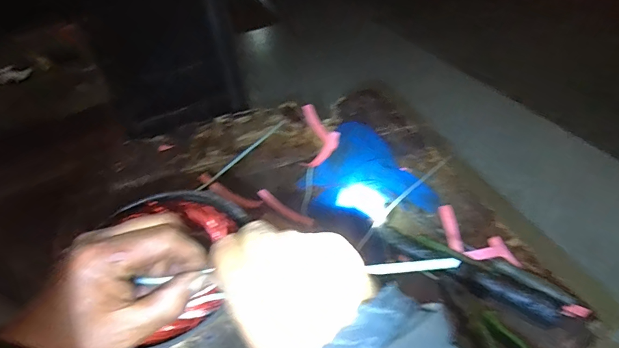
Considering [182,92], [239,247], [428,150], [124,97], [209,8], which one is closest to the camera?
[239,247]

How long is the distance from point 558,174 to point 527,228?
238 mm

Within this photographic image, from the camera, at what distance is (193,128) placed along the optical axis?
0.864m

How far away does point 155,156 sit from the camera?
2.706 ft

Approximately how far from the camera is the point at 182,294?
0.271 metres

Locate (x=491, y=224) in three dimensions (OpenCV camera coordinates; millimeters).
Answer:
(304, 84, 611)

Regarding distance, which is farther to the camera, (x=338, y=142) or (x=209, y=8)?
(x=209, y=8)

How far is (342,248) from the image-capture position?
0.816 feet

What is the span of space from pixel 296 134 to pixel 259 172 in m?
0.135

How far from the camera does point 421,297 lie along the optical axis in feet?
1.786

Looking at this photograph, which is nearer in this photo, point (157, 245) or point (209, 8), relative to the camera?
point (157, 245)

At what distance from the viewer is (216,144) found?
0.823 m

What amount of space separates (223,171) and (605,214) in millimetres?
1305

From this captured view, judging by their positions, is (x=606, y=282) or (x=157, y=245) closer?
(x=157, y=245)

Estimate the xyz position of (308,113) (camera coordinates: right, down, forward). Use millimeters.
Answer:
(-2, -136, 838)

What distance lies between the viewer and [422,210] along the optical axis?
64.3cm

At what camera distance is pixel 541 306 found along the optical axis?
1.548ft

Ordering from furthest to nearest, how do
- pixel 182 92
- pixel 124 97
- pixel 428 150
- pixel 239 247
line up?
pixel 182 92 > pixel 124 97 > pixel 428 150 > pixel 239 247

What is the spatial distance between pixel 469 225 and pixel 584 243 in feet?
3.214

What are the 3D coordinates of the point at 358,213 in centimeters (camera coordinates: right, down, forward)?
(8.1, 6.4, 60.8)

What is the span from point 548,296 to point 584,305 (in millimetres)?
44

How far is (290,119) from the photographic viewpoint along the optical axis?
89.6 cm

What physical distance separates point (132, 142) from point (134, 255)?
655 mm
